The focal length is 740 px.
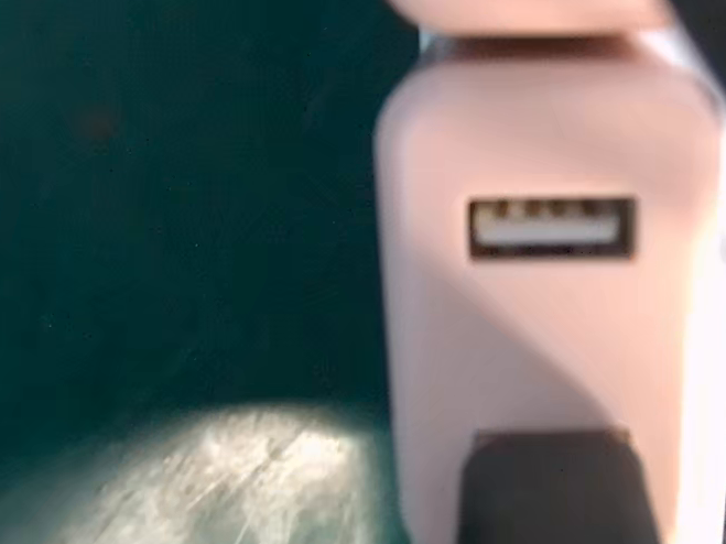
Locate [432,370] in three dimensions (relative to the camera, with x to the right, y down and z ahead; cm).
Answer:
(0.6, 0.8, 6.4)

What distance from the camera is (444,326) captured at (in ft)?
0.205

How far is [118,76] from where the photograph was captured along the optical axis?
0.331 feet

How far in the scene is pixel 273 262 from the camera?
0.116m

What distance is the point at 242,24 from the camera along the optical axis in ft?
0.341

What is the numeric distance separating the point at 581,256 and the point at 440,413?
18 mm

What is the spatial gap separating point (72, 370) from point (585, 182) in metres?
0.079

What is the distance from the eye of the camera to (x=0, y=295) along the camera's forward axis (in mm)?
105

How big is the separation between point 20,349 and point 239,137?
3.6 centimetres

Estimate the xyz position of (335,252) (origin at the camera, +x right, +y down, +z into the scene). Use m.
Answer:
(-0.003, -0.003, 0.120)

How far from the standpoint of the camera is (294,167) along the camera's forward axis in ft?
0.371

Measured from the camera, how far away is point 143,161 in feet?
0.346

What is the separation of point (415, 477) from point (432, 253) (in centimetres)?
2.0

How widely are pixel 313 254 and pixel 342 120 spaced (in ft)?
0.065

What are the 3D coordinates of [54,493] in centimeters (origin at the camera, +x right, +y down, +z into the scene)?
(-3.9, 2.7, 11.6)

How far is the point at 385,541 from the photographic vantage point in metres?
0.141

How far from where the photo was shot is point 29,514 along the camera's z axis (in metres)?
0.115
